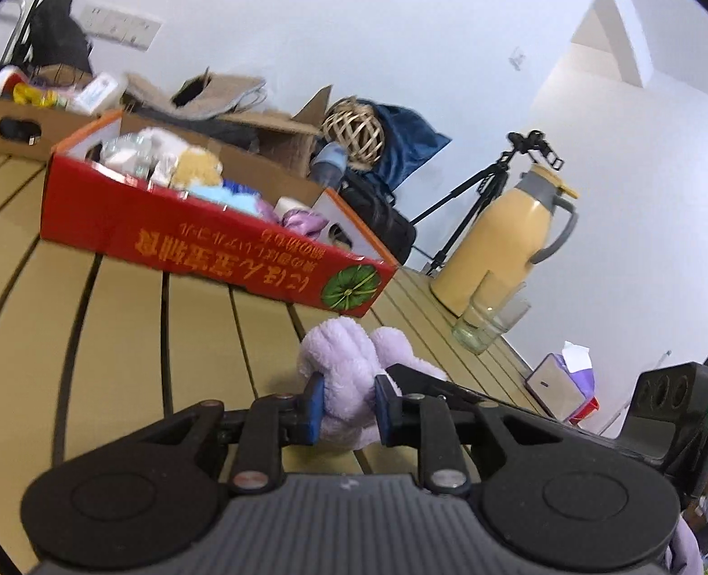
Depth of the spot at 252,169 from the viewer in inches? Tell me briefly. Seen from the camera, the spot at 252,169 lies at a depth of 17.0 inches.
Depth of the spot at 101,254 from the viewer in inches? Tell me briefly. Seen from the camera, the spot at 101,254 lies at a depth of 8.4 inches.
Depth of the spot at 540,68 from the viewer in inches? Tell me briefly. Seen from the camera, the spot at 540,68 lies at a depth of 44.7 inches.
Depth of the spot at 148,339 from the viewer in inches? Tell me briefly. Seen from the camera, the spot at 148,339 lies at a depth of 7.1 inches.
